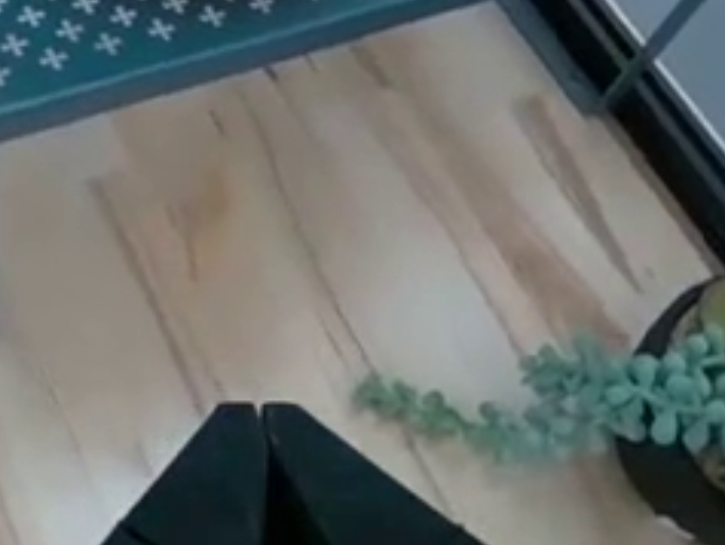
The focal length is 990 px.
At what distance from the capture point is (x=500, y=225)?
45.0cm

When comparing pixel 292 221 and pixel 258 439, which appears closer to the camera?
pixel 258 439

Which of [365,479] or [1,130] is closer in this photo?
[365,479]

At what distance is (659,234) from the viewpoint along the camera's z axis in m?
0.474

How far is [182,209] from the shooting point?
0.406 metres

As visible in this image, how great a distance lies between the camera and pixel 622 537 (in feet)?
1.301

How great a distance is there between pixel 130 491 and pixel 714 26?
184.2 cm

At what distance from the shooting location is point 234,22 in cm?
28.0

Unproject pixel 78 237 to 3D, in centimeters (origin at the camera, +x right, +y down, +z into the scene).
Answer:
(-11.4, -1.4, 38.6)

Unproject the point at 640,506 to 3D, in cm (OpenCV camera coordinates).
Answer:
(10.3, 8.9, 40.5)

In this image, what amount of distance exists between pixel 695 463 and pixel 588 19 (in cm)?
23.7

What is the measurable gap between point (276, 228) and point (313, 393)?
0.240 ft

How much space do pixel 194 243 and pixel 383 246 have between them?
8.1 cm

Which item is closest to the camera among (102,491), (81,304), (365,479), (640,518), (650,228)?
(365,479)

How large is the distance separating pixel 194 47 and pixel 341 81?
0.196 metres

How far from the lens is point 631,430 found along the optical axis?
354 mm

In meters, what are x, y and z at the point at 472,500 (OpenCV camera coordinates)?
(0.039, 0.085, 0.385)

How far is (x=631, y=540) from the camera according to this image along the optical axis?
397 mm

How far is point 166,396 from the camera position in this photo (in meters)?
0.367

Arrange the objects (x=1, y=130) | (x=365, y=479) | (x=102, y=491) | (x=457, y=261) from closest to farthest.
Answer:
1. (x=365, y=479)
2. (x=1, y=130)
3. (x=102, y=491)
4. (x=457, y=261)

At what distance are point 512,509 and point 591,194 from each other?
0.157 m

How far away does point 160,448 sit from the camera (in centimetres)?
35.6

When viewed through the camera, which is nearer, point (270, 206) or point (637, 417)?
point (637, 417)
